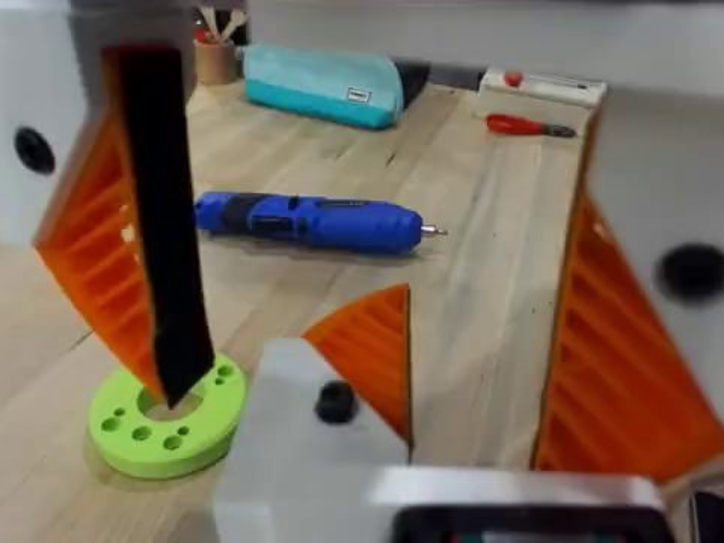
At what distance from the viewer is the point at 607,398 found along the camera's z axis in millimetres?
124

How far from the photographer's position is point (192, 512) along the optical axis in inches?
11.59

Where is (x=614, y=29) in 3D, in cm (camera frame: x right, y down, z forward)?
(3.4, -3.2, 7.1)

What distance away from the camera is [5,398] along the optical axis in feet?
1.153

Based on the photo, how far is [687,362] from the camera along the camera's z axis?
0.104m

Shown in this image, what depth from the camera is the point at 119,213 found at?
0.170 metres

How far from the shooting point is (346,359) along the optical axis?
0.511ft

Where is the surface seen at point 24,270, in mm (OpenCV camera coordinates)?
(-266, 0, 457)

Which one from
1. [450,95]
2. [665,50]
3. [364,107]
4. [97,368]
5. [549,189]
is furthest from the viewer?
[450,95]

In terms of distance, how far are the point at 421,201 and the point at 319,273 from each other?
0.578 ft

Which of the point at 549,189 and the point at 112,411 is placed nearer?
the point at 112,411

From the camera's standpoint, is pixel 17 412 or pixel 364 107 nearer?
pixel 17 412

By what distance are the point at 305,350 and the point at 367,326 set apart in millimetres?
25

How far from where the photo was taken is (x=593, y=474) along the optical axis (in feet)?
0.433

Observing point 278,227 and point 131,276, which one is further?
point 278,227

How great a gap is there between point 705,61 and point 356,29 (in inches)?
1.93

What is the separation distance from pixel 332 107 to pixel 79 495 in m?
0.577

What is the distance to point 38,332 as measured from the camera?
1.311 ft

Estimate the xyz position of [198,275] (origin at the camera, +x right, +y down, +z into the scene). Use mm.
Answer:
(-51, 1, 177)

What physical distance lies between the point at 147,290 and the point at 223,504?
0.251 ft

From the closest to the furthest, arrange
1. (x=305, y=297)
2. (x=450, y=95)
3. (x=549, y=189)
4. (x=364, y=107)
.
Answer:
1. (x=305, y=297)
2. (x=549, y=189)
3. (x=364, y=107)
4. (x=450, y=95)

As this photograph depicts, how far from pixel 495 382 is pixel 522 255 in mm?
177

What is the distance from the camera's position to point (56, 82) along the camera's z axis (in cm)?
13.5
